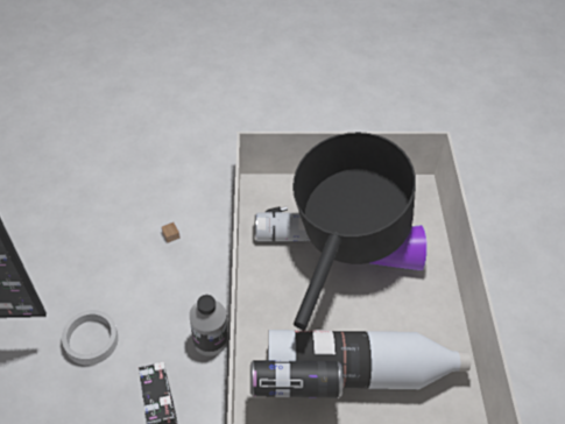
Relative to the camera, is the point at column 119, row 64 nearer than the box located at column 161, row 414?

no

Measured from the camera, is the can located at column 279, row 227 farther than the bottle located at column 371, row 355?

yes

how far away is the point at column 410, row 338 from the camera in this shot

~104.4 cm

Depth to the point at column 197, row 324, please.

~103.6 cm

